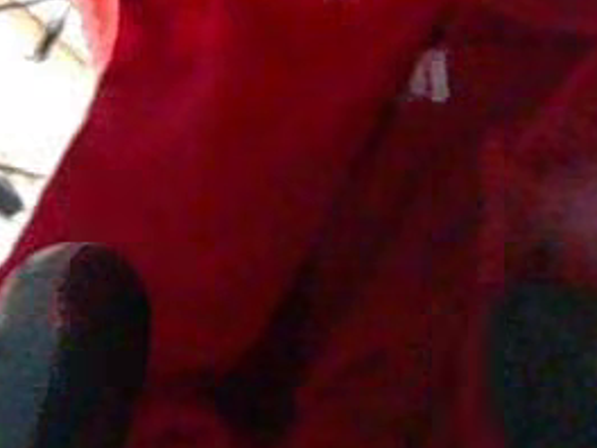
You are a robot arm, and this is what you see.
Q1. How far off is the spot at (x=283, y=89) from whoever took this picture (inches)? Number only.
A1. 4.7

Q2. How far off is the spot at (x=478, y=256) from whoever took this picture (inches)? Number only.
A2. 4.3

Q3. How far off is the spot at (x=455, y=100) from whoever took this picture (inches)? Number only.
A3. 4.3

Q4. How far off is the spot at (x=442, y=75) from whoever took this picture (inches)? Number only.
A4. 4.3

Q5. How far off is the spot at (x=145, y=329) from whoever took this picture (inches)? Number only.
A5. 4.0

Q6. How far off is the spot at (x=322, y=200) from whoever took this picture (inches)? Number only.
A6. 4.8

